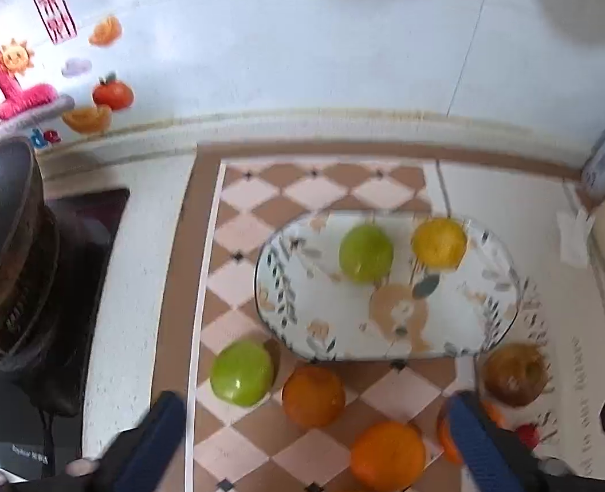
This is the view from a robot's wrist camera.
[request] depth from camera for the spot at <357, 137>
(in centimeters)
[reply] 46.8 centimeters.
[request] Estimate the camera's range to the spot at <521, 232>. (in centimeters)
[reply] 39.5 centimeters.
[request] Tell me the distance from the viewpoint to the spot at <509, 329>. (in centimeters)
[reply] 30.4 centimeters.
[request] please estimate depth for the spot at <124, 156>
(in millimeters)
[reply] 476 millimeters.
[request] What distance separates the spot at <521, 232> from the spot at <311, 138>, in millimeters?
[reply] 308 millimeters.
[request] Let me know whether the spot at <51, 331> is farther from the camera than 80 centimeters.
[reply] No.
